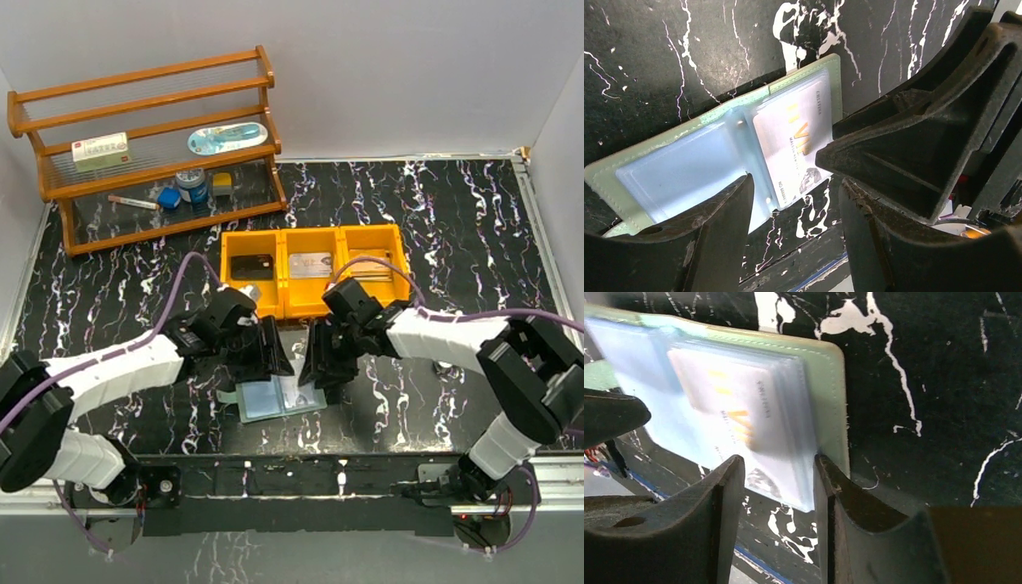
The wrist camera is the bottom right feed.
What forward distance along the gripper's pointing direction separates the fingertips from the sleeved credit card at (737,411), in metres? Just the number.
0.016
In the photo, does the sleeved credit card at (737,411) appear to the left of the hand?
yes
